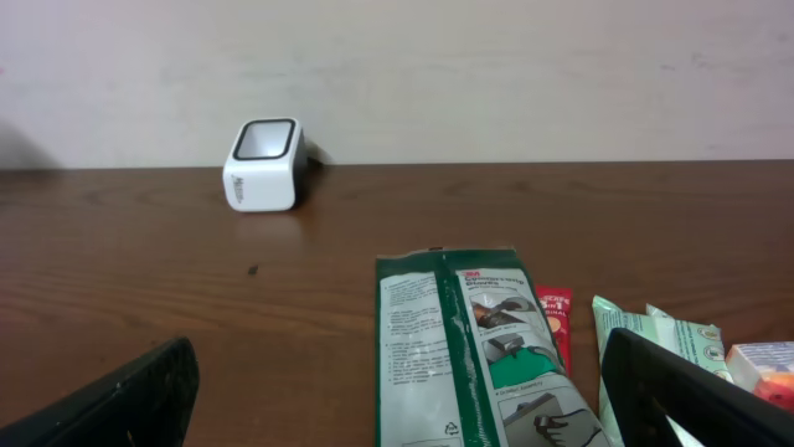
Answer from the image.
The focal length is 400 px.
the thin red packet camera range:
33.9 cm.
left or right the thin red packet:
Right.
